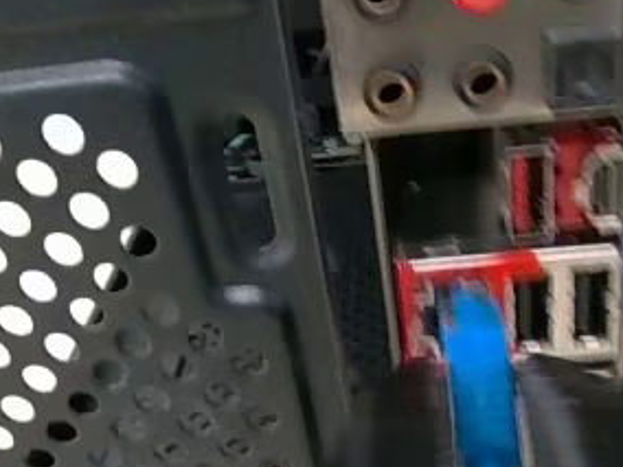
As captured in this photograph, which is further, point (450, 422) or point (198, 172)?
point (198, 172)

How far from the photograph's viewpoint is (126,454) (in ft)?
0.47

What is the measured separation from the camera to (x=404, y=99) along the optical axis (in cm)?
11.3

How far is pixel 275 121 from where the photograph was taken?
113 mm

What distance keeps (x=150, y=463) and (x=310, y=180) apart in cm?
5.8

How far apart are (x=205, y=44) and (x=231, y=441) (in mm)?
65

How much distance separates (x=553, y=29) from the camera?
10.9 centimetres

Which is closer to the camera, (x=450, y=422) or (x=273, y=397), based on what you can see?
(x=450, y=422)

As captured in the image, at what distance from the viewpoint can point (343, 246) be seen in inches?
5.03

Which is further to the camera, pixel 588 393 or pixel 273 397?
pixel 273 397

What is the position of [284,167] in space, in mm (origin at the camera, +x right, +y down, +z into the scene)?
(-3, -9, 118)

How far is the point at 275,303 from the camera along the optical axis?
12.8 centimetres

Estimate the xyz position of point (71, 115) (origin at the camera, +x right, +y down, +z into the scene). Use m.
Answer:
(-0.029, -0.014, 0.111)

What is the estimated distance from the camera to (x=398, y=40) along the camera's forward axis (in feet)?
0.36

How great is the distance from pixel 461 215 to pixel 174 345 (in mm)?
47

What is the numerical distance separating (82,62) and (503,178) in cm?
5.8

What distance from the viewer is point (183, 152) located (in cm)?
11.7

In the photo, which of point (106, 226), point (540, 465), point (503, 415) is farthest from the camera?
point (106, 226)

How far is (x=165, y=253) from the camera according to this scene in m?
0.12

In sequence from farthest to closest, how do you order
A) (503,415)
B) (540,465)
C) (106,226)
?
1. (106,226)
2. (503,415)
3. (540,465)

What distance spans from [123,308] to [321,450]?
40 mm

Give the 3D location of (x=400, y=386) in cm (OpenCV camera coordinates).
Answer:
(0.9, 1.6, 9.0)

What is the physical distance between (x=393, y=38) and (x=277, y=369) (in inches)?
2.09
